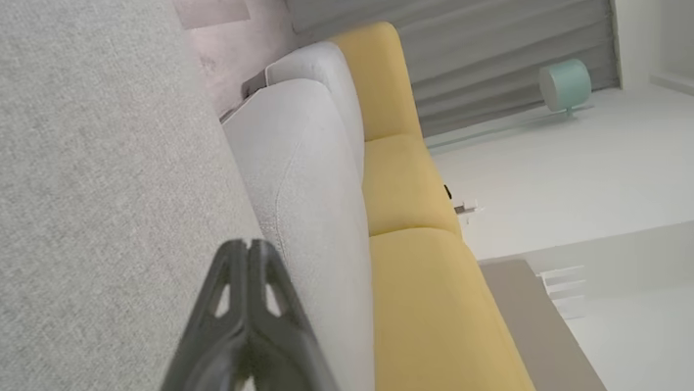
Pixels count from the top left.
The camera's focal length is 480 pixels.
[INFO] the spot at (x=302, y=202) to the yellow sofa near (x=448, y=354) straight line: 2.0 ft
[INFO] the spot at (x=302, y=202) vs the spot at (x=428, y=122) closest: the spot at (x=302, y=202)
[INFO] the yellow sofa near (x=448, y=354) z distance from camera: 3.8 ft
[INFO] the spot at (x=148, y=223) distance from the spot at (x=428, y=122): 12.1 ft
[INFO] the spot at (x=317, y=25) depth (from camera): 11.5 ft
